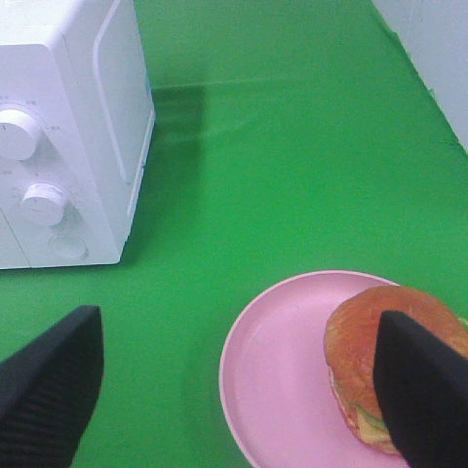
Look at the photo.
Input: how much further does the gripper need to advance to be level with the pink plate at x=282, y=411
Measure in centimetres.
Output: About 20.6 centimetres.
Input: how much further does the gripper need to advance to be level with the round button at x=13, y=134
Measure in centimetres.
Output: About 27.4 centimetres.
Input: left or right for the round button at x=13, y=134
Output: Should be left.
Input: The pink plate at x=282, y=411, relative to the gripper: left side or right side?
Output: I'd say right.
